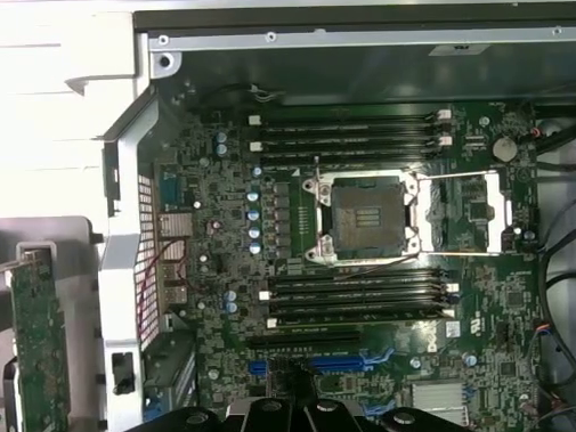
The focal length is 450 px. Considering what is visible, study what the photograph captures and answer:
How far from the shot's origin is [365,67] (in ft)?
0.885

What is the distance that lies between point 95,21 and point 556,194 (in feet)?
1.219

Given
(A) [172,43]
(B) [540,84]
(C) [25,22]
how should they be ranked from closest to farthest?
(A) [172,43]
(B) [540,84]
(C) [25,22]

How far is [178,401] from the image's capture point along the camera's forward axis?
270 mm

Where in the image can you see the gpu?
(38, 356)

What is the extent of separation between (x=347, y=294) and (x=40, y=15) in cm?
33.7

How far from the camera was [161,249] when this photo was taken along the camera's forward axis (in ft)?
1.060

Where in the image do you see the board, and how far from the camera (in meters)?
(226, 241), 0.355 meters

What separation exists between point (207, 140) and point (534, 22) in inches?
9.00

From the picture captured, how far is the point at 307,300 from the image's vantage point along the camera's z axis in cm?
35.8

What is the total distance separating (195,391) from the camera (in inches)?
13.72

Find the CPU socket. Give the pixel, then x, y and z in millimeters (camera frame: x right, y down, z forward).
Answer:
[363,219], at (60, 3, 362)

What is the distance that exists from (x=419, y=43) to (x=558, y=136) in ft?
0.789

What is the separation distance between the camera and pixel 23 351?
284mm

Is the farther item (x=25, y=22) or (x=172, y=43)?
(x=25, y=22)

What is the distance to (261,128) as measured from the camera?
1.150 ft

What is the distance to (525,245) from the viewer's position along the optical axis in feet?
1.226

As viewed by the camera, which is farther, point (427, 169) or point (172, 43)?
point (427, 169)

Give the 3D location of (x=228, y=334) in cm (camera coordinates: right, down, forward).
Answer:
(-4.8, 9.5, 35.6)

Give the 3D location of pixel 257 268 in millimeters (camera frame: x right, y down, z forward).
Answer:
(-25, 42, 357)
